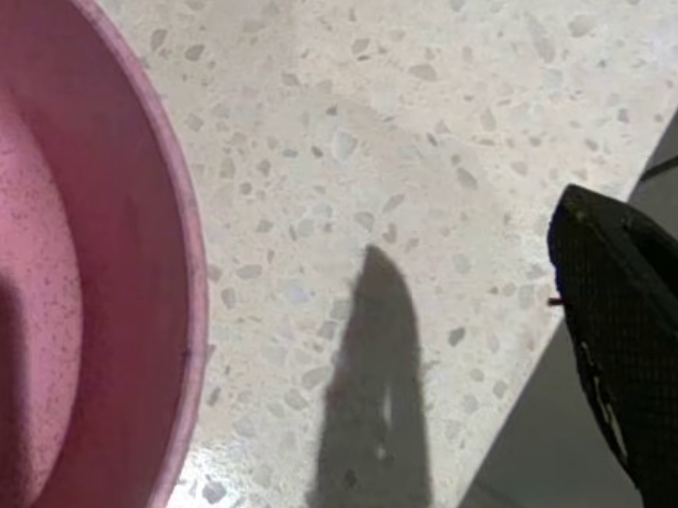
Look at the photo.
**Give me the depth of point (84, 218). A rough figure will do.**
16 centimeters.

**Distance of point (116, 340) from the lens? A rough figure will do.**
15 centimeters.

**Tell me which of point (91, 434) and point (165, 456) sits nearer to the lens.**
Point (165, 456).

